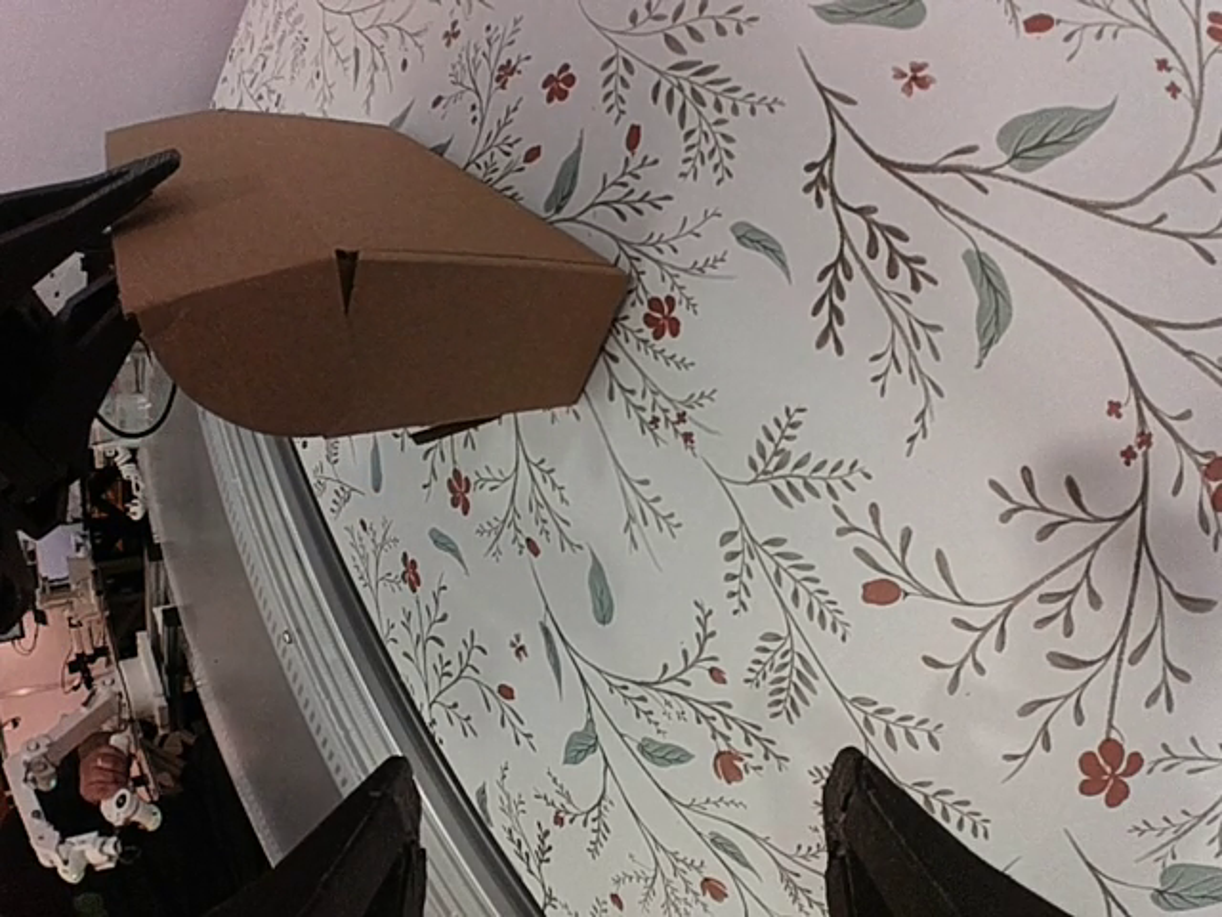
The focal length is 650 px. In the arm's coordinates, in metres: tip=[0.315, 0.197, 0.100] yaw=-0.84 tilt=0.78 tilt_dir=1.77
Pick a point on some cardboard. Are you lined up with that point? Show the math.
Cardboard: at (325, 277)
Where the gripper would land if lowered vertically: (846, 626)
Error right in the picture ≈ -0.078 m
Error up in the picture ≈ 0.090 m
Picture right, in the arm's axes = (cos(yaw), sin(yaw)) = (cos(-0.84), sin(-0.84)) = (0.667, -0.745)
Picture up, in the arm's axes = (-sin(yaw), cos(yaw)) = (0.745, 0.667)
Move = error right × picture right + error up × picture up = -0.078 × (0.667, -0.745) + 0.090 × (0.745, 0.667) = (0.015, 0.118) m
New position = tip + move = (0.315, 0.197) + (0.015, 0.118) = (0.330, 0.315) m
Length of the move = √(0.015² + 0.118²) = 0.119 m
Lined up (within 0.02 m)? 0.119 ≥ 0.02, so no
